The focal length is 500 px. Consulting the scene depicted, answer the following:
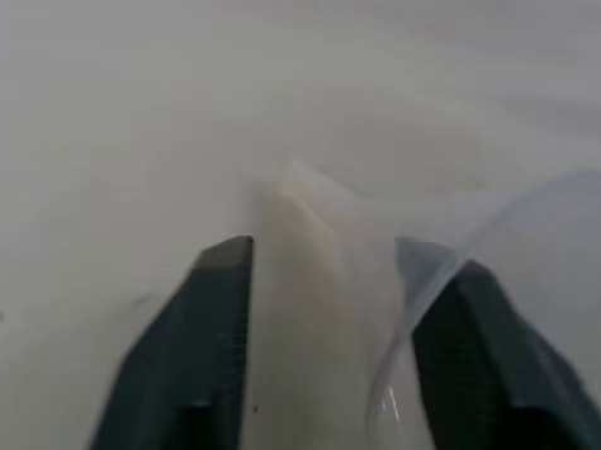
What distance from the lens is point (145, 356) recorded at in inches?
2.59

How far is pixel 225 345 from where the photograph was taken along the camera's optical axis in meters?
0.07

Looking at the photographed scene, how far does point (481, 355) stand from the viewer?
2.59 inches

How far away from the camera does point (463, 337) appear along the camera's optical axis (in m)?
0.07

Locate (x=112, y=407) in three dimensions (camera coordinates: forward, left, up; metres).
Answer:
(0.063, 0.024, -0.023)

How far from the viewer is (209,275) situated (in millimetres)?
76

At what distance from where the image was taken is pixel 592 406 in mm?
64

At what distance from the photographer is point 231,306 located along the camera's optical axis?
70mm

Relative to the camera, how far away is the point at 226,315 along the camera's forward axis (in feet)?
0.23

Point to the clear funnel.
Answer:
(483, 236)
